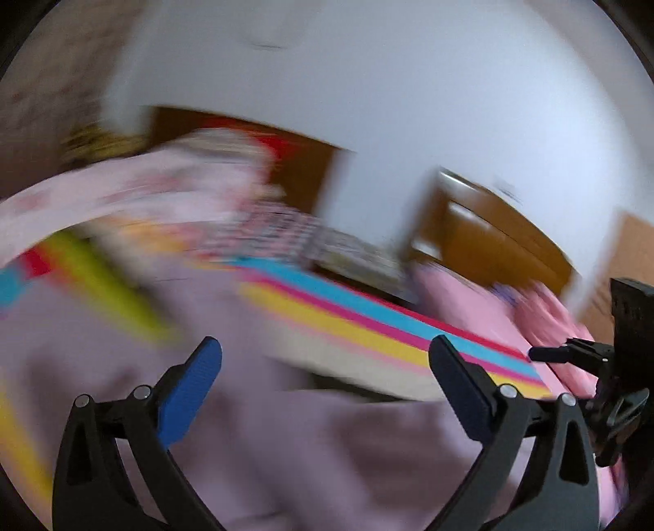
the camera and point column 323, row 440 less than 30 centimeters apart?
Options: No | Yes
Yes
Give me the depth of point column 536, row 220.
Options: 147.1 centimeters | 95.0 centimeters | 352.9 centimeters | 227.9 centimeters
147.1 centimeters
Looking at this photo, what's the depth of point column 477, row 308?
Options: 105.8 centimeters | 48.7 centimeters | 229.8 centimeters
105.8 centimeters
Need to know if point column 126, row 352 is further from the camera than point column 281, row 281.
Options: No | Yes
No
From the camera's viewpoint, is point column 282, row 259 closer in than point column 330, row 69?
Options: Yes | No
Yes
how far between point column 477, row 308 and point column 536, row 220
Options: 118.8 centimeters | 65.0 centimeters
118.8 centimeters
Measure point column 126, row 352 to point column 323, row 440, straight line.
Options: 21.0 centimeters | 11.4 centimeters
21.0 centimeters
